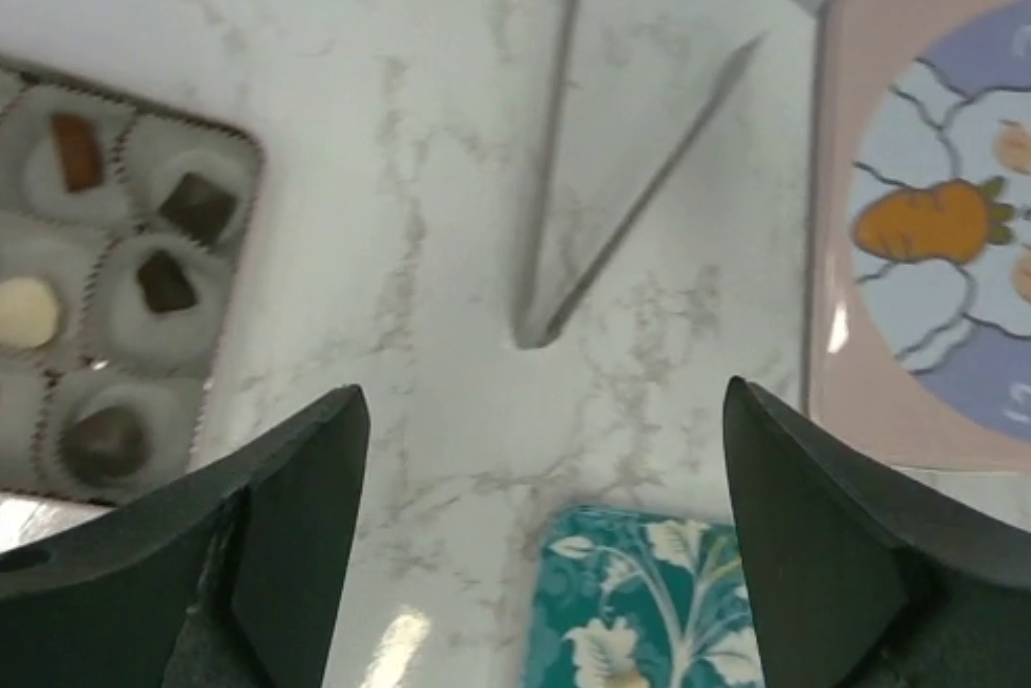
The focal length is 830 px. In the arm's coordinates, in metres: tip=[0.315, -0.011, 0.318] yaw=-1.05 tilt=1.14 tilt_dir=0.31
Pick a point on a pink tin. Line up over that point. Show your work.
Pink tin: at (849, 366)
Spot straight below the gripper: (304, 459)
Offset right in the image ≈ 0.157 m
Offset up in the image ≈ 0.027 m
Image right, in the arm's axes = (cos(yaw), sin(yaw)) = (cos(-1.05), sin(-1.05)) = (0.498, -0.867)
Image up, in the arm's axes = (-sin(yaw), cos(yaw)) = (0.867, 0.498)
Move = offset right * image right + offset up * image up = 0.157 * (0.498, -0.867) + 0.027 * (0.867, 0.498) = (0.102, -0.123) m
New position = tip + move = (0.315, -0.011) + (0.102, -0.123) = (0.417, -0.134) m
Distance to move = sqrt(0.102^2 + (-0.123)^2) = 0.160 m
Lined up before moving (within 0.02 m)? 0.160 >= 0.02, so no
